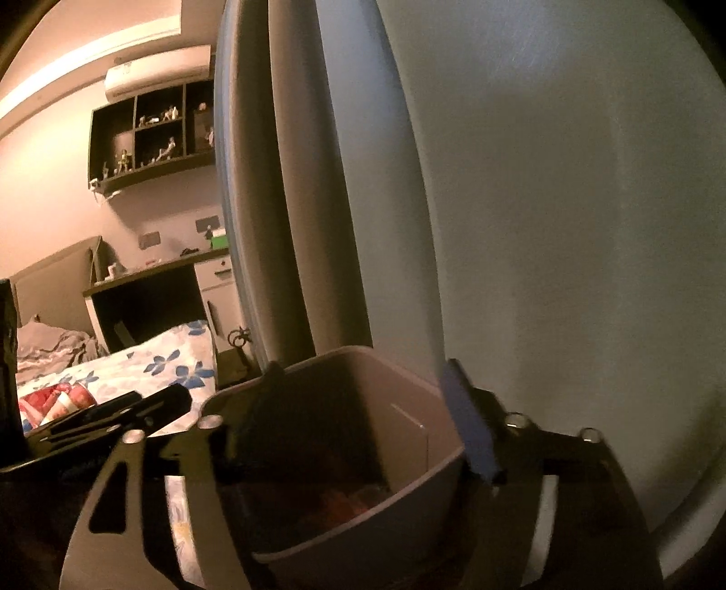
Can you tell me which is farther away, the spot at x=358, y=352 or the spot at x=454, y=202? the spot at x=358, y=352
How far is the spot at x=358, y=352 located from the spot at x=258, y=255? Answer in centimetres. roughly 18.6 centimeters
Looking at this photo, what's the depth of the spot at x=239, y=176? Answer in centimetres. roughly 33.0 centimeters
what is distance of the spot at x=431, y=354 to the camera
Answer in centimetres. roughly 25.7 centimeters
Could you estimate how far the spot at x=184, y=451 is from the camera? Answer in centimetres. roughly 5.9 centimeters
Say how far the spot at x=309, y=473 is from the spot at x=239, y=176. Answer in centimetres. roughly 44.2 centimeters
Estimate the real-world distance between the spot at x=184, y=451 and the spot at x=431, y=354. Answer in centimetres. roughly 23.0 centimeters
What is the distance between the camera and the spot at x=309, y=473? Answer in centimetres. roughly 36.3 centimeters
